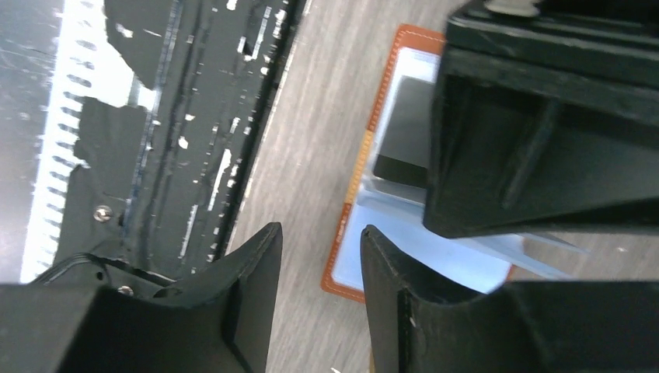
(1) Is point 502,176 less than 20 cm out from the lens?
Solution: Yes
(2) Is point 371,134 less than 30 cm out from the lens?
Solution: Yes
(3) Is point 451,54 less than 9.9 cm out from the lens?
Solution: Yes
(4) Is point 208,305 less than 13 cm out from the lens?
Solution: Yes
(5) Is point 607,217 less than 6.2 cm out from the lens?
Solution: No
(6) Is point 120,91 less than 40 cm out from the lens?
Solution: Yes
